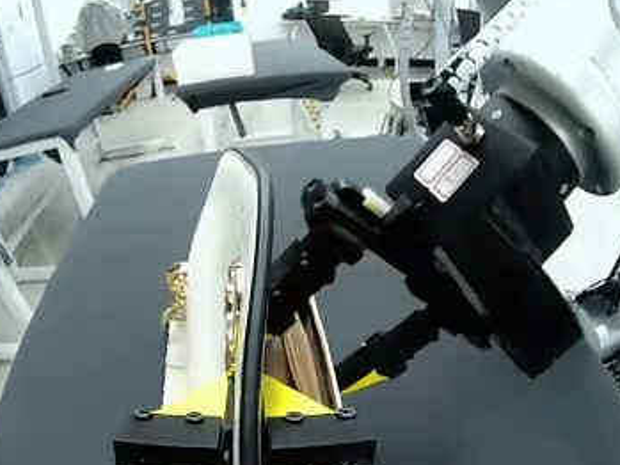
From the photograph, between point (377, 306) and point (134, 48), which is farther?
point (134, 48)

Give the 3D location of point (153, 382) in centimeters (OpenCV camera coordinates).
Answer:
(-15.5, 15.4, 33.7)

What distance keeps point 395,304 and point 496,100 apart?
0.308 metres

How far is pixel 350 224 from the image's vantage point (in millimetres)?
159

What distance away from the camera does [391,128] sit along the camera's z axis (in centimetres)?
245.6

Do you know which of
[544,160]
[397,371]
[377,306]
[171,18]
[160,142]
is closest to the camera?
[544,160]

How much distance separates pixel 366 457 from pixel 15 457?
1.253ft

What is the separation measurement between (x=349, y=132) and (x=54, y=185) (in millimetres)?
2428

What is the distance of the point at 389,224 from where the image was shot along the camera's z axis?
0.544ft

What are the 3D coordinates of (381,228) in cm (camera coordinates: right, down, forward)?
(3.2, -0.2, 16.5)

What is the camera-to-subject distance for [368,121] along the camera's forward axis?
3.294m

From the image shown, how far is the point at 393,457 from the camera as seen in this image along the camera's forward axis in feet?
0.914

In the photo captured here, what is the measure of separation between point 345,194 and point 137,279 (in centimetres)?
39.6

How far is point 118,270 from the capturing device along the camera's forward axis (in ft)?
1.567

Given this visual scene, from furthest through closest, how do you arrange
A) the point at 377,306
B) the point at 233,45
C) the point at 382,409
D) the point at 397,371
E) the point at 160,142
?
the point at 160,142
the point at 233,45
the point at 377,306
the point at 382,409
the point at 397,371

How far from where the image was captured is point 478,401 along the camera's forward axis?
317mm

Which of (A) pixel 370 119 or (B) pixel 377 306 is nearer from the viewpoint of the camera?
(B) pixel 377 306

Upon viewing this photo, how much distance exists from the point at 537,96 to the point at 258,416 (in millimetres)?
165

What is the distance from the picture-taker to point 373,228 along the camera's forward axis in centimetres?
16.4

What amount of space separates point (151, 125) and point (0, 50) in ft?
6.941

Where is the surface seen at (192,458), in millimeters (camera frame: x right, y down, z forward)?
(-24, 51, 70)

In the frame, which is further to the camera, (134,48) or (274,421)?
(134,48)

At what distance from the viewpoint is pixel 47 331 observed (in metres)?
0.379
